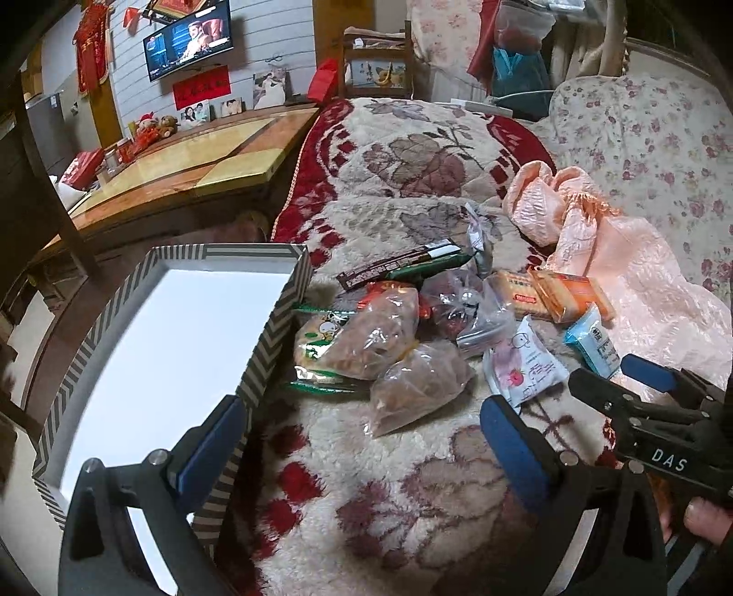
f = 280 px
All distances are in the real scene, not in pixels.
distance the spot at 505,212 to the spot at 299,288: 35.2 cm
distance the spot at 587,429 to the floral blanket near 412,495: 16.8 cm
